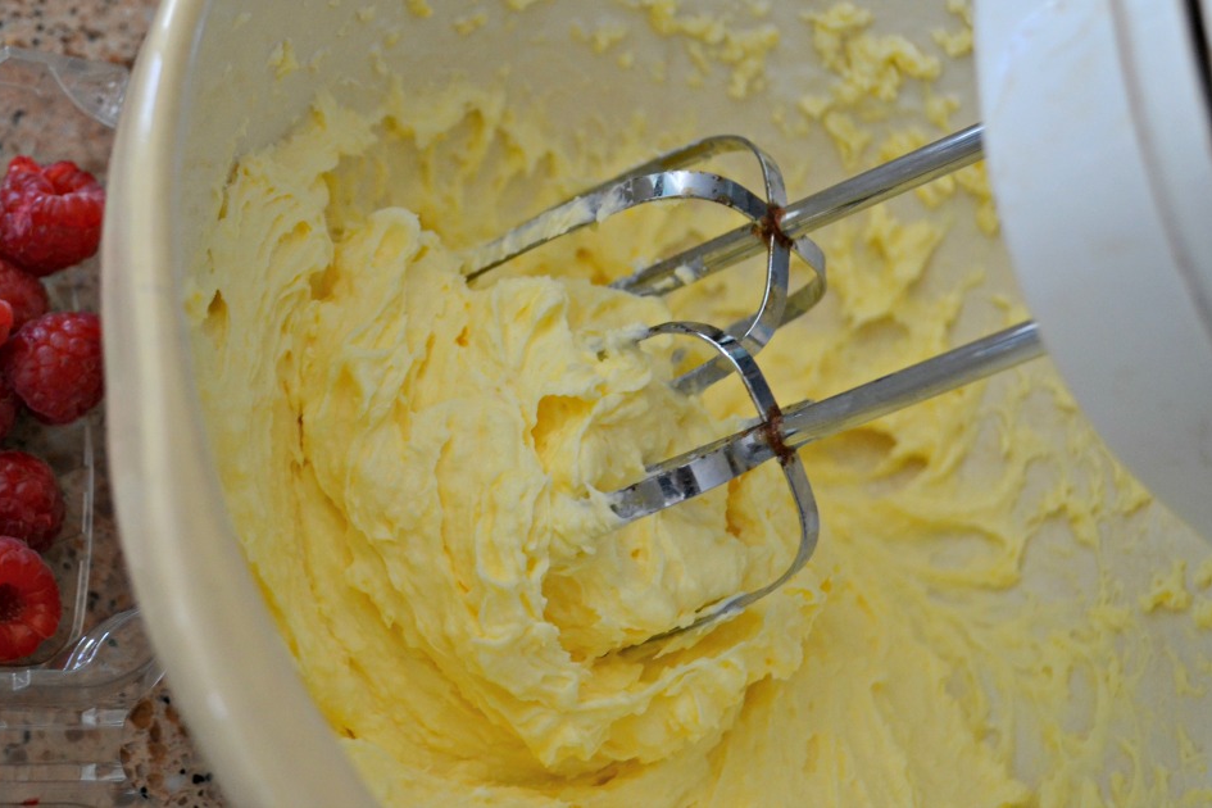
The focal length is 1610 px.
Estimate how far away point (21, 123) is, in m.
0.291
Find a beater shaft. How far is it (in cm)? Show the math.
Pixel: (822, 421)
Edge pixels: (609, 503), (1038, 334)
Size in the image = sqrt((1038 - 609)^2 + (503 - 334)^2) = 461 px
True size: about 6.6 cm
Distance = focal length * true size / size in the image = 1610 * 6.6 / 461 = 23.0 cm
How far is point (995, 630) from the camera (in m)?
0.285
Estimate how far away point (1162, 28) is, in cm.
15.9
